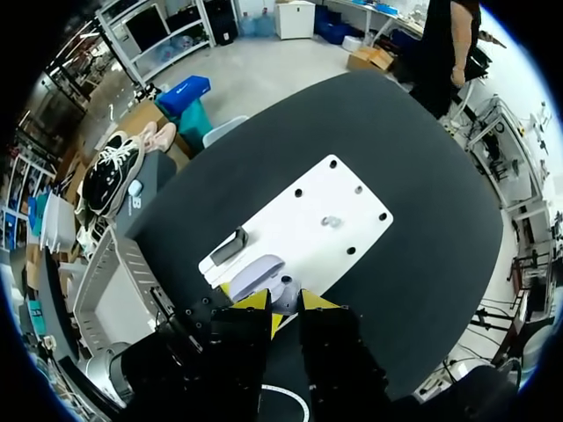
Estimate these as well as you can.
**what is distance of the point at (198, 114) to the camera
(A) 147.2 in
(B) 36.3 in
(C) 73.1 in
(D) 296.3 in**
B

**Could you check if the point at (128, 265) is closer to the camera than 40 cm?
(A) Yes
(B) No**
A

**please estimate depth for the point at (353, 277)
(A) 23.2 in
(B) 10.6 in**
B

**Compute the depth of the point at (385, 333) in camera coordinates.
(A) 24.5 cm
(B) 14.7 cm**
A

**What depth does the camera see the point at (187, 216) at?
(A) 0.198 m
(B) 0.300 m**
B

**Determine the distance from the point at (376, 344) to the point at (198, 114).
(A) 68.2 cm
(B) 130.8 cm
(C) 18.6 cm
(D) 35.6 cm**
B

